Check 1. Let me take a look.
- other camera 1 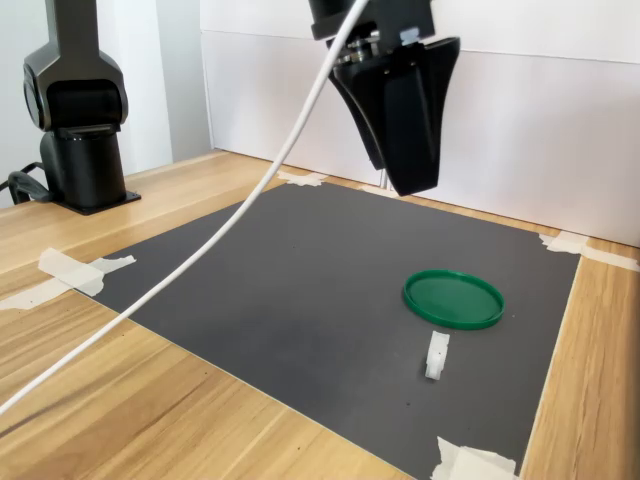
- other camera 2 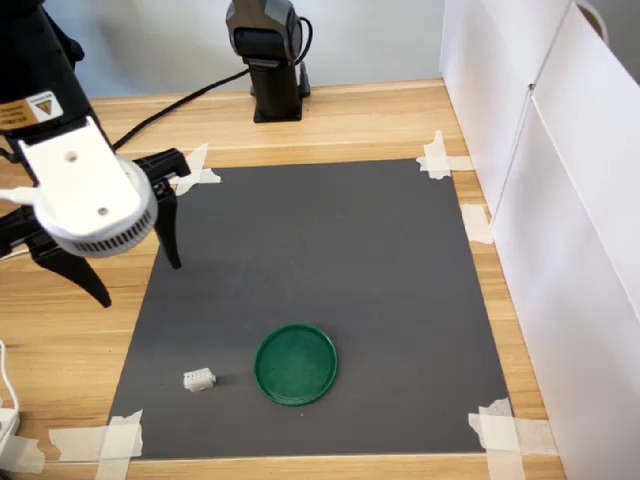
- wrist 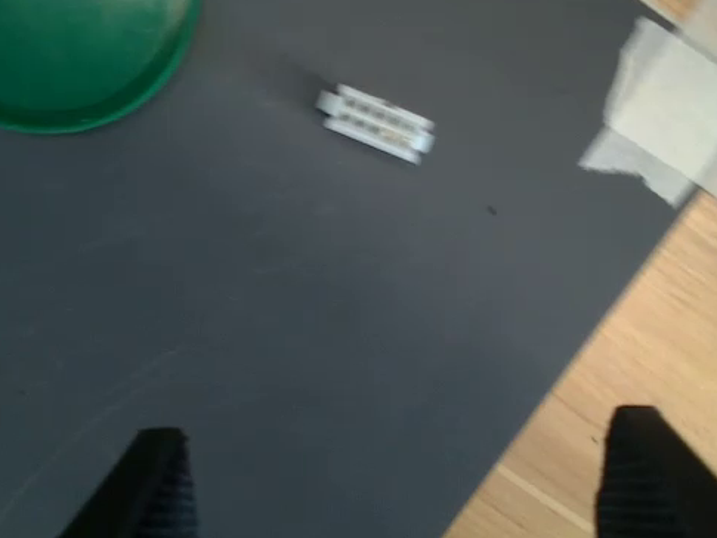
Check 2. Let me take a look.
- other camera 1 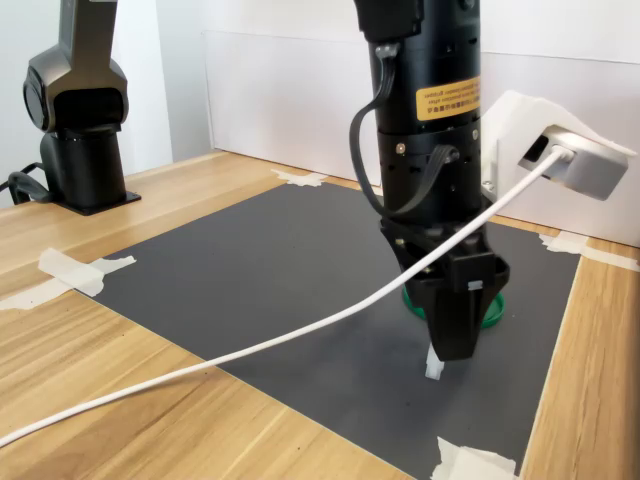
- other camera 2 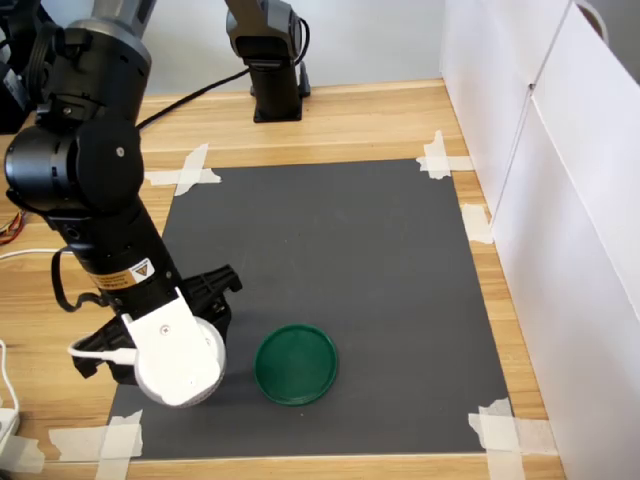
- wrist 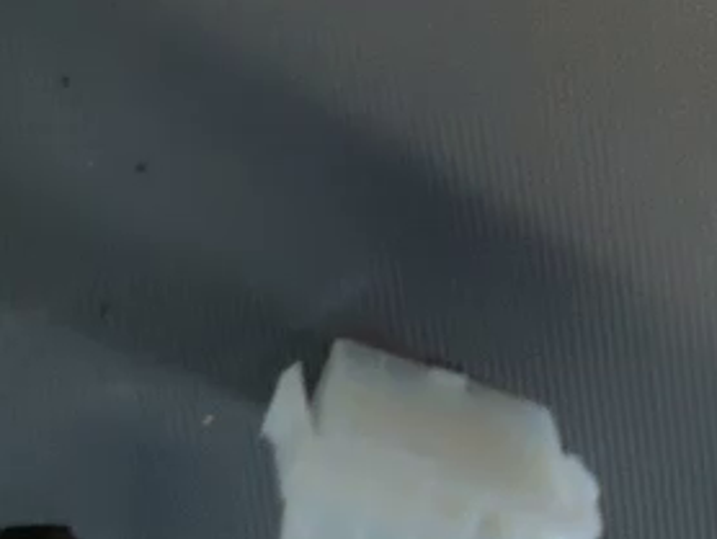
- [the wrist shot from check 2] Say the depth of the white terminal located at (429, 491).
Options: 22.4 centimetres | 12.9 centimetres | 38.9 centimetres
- 12.9 centimetres
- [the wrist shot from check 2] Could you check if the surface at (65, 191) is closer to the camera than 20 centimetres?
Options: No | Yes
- Yes
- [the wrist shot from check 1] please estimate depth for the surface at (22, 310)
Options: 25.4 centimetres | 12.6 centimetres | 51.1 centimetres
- 25.4 centimetres
